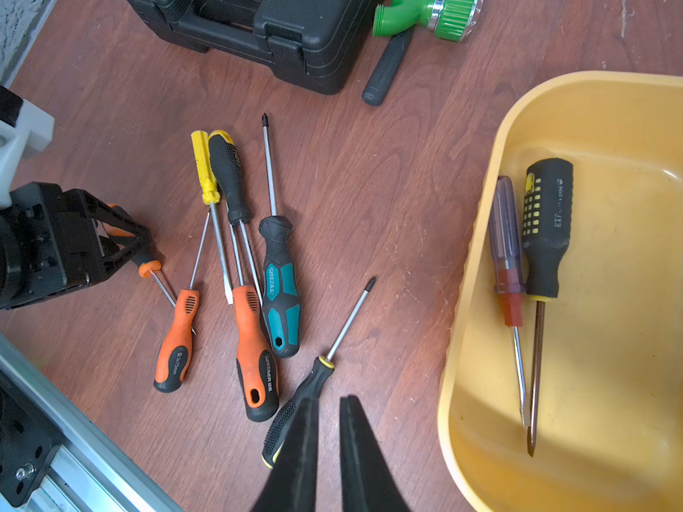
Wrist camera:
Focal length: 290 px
(1) Which is closer: the purple-and-red screwdriver @ [507, 248], the spot at pixel [85, 141]?
Solution: The purple-and-red screwdriver @ [507, 248].
(2) i need the depth for the spot at pixel [296, 209]
Solution: 26.3cm.
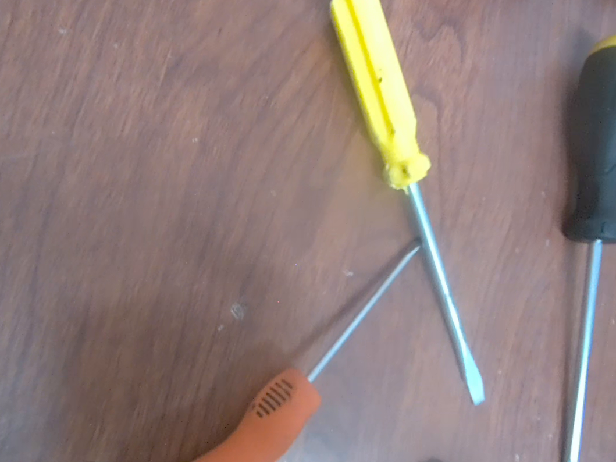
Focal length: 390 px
(3) Which is closer: the spot at pixel [473, 100], the thin steel shaft @ [364, 310]?
Solution: The thin steel shaft @ [364, 310].
(4) i need the depth for the spot at pixel [231, 56]
Solution: 13.9cm.
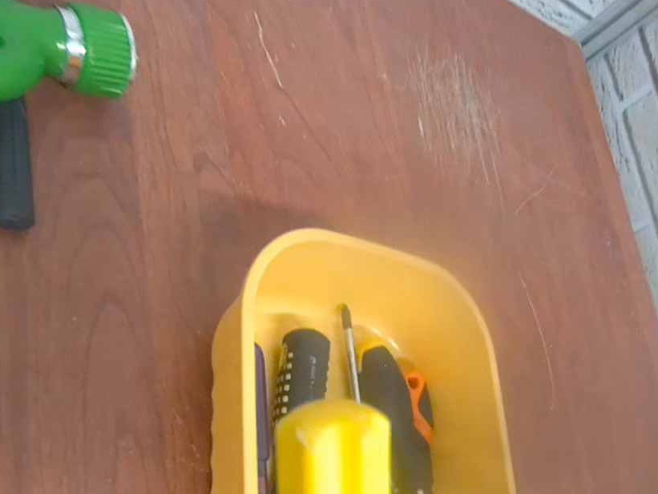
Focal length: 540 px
(5) Which is closer: the hammer @ [8, 162], the spot at pixel [52, 489]?
Solution: The spot at pixel [52, 489].
(6) i need the depth for the spot at pixel [385, 102]
Solution: 45.1cm.
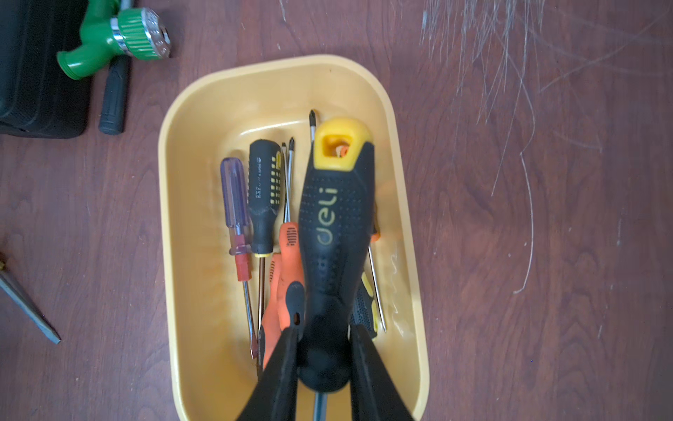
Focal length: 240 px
(7) Which is closer: the spot at pixel [320, 111], the black-and-yellow screwdriver @ [336, 219]?
Solution: The black-and-yellow screwdriver @ [336, 219].
(8) i need the depth for the storage box @ [165, 219]
Solution: 15.9cm.
